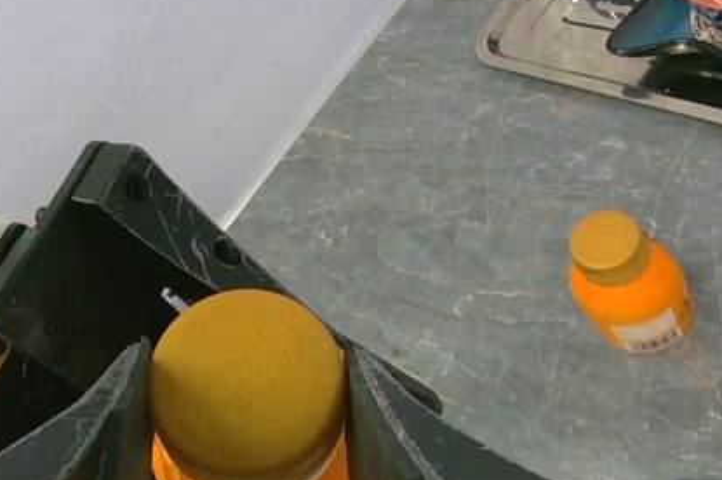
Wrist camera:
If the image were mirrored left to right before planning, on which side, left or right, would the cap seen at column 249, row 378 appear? Right.
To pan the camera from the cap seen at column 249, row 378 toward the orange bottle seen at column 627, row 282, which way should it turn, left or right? Right.
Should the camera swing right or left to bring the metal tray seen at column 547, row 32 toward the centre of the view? Right.
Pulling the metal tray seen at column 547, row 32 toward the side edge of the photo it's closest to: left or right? Right.
